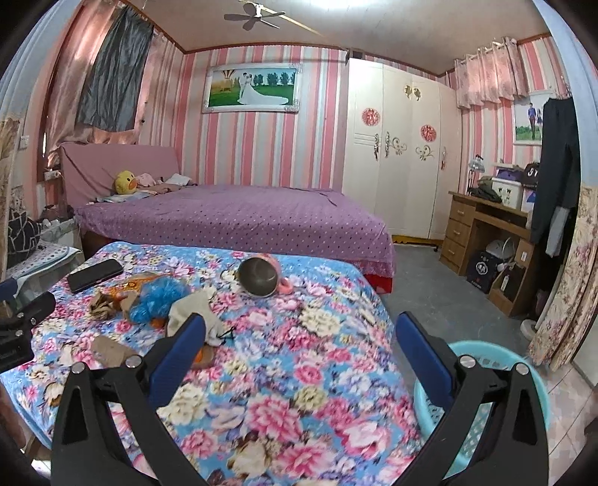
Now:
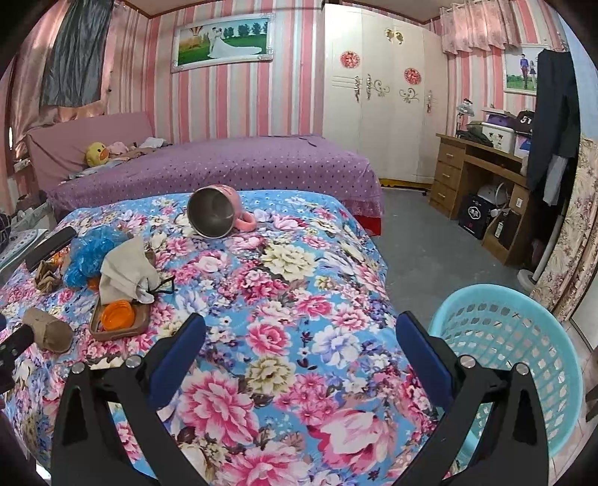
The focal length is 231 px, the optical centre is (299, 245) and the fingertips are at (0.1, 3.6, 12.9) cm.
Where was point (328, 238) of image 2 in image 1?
[349, 304]
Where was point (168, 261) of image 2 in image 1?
[222, 312]
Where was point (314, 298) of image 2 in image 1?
[339, 349]
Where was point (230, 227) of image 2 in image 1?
[272, 290]
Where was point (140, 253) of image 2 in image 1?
[205, 305]
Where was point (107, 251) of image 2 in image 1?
[175, 300]
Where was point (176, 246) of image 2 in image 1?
[227, 300]
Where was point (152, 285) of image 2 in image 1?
[219, 332]
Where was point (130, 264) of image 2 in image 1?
[199, 314]
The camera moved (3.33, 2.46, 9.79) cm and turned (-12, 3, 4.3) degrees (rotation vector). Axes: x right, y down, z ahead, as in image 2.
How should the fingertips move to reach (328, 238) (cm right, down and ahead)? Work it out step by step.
In image 1: (349, 304)
Lens distortion: too large to triangulate
Estimated depth ≈ 32.4 cm
Right of the camera = (x - centre x) × depth / focal length = (328 - 299) × 32.4 / 231 = 4.1 cm
Down from the camera = (y - centre y) × depth / focal length = (238 - 245) × 32.4 / 231 = -1.0 cm
From the fingertips = (right, down, depth) - fingertips = (4.1, -1.0, 32.4) - (0.1, 3.6, 12.9) = (4.0, -4.6, 19.5) cm
Between the fingers? no
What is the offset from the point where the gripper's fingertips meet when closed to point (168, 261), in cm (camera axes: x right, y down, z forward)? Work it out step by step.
In image 1: (222, 312)
Lens distortion: too large to triangulate
Estimated depth ≈ 27.4 cm
Right of the camera ≈ -17.6 cm
Down from the camera ≈ 2.1 cm
From the fingertips = (right, down, depth) - fingertips = (-17.6, 2.1, 27.4) - (0.1, 3.6, 12.9) = (-17.7, -1.5, 14.5) cm
Between the fingers? no
